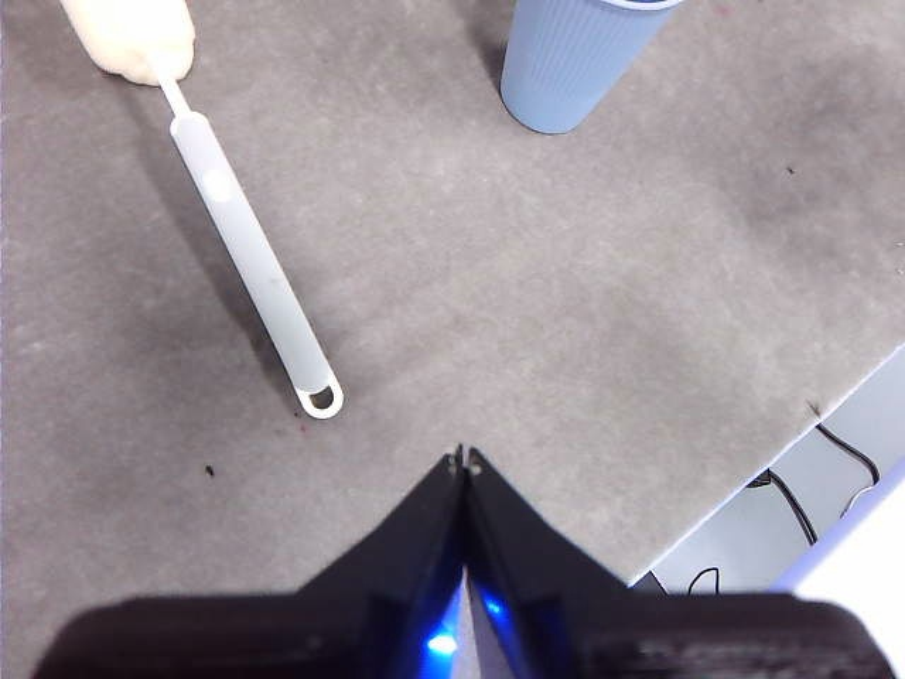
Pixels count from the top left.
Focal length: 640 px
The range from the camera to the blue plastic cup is 0.327m.
